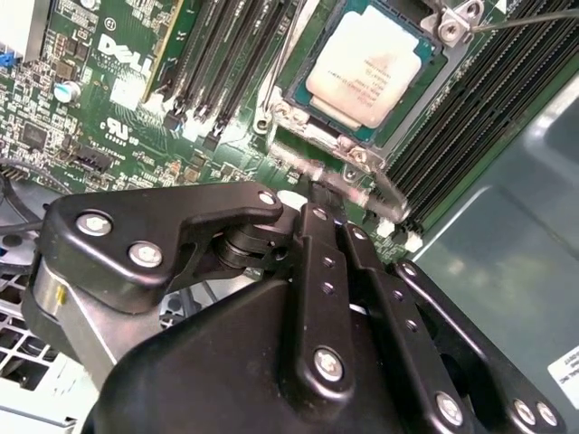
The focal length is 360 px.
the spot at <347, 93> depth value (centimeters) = 17.0
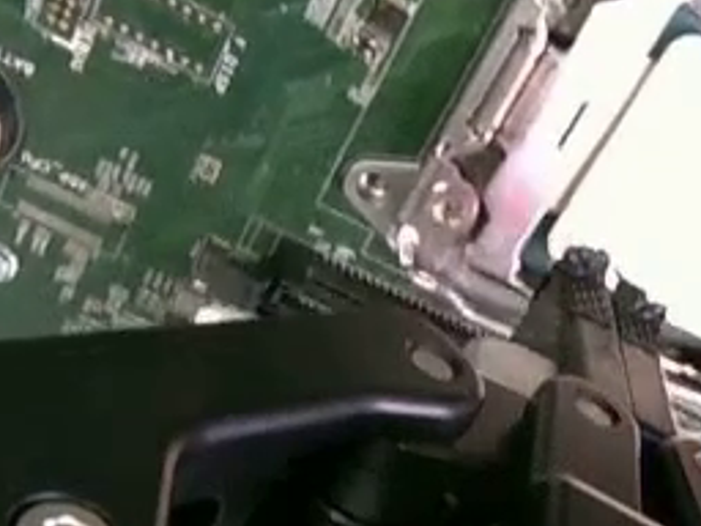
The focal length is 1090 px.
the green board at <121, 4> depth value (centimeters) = 18.1
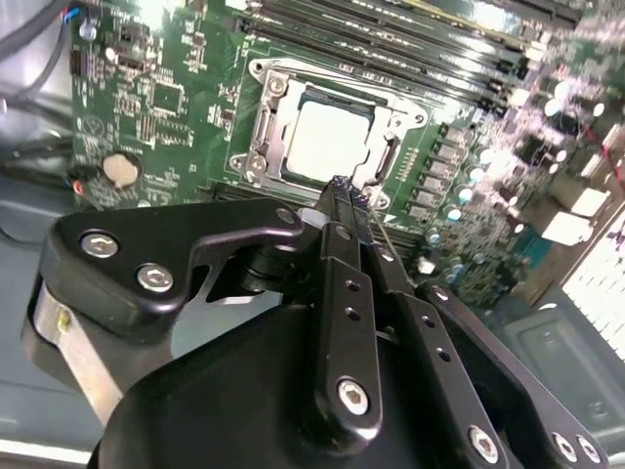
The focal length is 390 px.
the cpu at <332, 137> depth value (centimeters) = 21.7
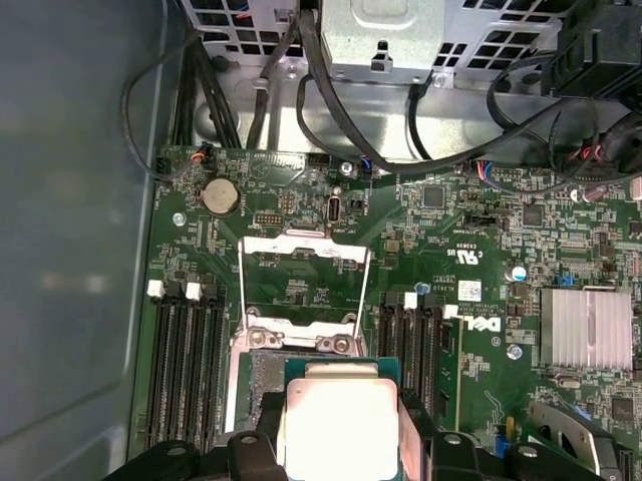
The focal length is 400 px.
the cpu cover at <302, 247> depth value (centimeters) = 22.8
